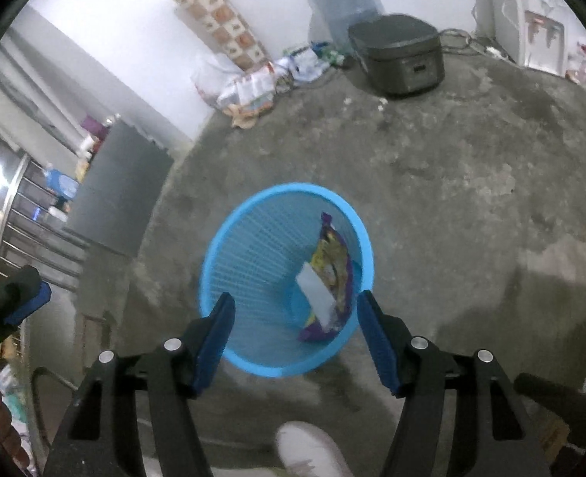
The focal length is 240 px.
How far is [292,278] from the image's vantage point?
0.497 metres

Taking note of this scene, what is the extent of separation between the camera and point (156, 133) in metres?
1.031

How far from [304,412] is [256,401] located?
0.123 metres

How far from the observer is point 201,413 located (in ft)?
1.670

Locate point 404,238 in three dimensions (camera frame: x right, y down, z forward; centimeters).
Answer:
(22.7, 0.0, 45.2)

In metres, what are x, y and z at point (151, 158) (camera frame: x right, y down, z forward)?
(-0.701, -0.396, 0.982)

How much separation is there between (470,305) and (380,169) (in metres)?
0.369

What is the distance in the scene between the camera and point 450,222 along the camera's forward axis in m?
0.414

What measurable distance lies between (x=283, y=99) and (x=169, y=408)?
3.292 feet

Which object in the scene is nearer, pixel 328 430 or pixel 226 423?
pixel 328 430

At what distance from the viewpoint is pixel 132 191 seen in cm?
91.3

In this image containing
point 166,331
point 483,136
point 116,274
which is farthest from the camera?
point 116,274

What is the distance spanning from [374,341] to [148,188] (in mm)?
1192

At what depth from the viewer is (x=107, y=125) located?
30.55 inches

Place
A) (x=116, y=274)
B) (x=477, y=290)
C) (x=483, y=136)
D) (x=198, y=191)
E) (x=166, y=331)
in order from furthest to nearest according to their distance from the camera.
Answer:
(x=116, y=274) > (x=198, y=191) > (x=166, y=331) > (x=483, y=136) > (x=477, y=290)

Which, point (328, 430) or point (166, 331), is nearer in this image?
point (328, 430)

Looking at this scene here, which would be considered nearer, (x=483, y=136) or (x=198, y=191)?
(x=483, y=136)

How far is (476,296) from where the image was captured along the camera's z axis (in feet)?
1.114

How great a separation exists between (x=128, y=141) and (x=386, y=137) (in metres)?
1.081

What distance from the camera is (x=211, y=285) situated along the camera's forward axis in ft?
1.135

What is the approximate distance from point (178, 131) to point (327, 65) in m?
0.775

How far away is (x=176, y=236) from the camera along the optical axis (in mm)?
834

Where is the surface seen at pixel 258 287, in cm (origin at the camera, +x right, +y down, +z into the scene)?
(-6.4, 9.1, 43.2)
